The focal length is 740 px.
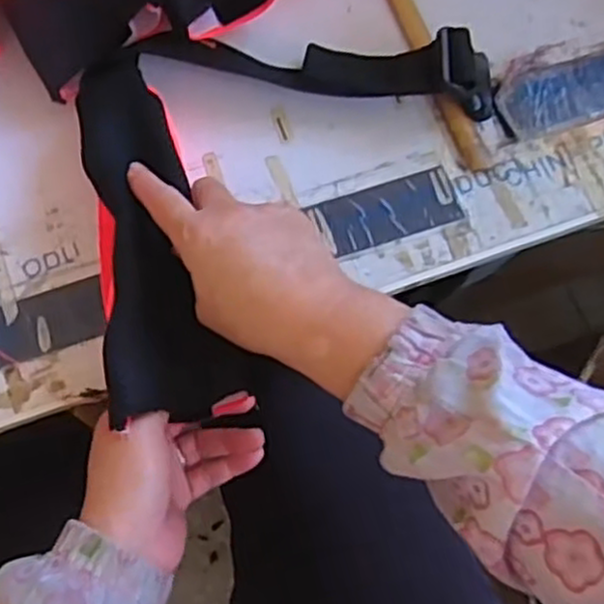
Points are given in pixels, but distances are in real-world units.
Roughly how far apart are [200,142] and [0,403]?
212 mm

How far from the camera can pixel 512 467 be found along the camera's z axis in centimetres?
31.5

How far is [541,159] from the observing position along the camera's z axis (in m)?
0.51

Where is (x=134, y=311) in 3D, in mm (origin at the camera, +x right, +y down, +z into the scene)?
(-95, 5, 408)

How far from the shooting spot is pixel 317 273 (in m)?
0.39

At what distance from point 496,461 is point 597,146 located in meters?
0.28

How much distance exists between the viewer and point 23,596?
1.136 ft

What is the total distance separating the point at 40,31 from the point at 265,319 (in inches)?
10.12

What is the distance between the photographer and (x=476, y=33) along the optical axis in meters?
0.52

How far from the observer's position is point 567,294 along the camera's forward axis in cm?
130.2

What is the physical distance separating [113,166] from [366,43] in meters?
0.20

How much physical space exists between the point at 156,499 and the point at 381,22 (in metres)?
0.35

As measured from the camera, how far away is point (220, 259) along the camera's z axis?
383 mm

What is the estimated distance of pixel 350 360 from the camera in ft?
1.18

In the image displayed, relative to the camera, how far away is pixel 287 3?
1.704ft

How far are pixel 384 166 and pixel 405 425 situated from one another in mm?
212

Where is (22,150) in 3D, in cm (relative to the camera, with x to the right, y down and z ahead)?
(-18.9, -10.3, 47.7)

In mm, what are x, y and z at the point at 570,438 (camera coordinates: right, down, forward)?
(109, 55, 328)
